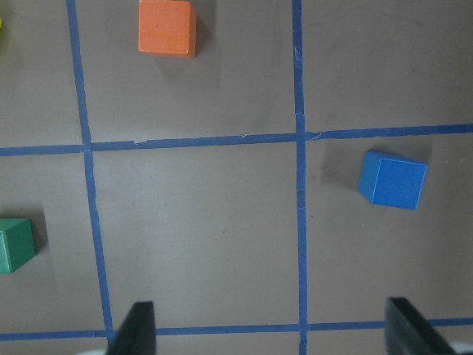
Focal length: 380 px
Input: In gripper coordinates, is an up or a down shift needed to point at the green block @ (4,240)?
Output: down
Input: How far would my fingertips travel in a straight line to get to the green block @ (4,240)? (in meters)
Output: 0.364 m
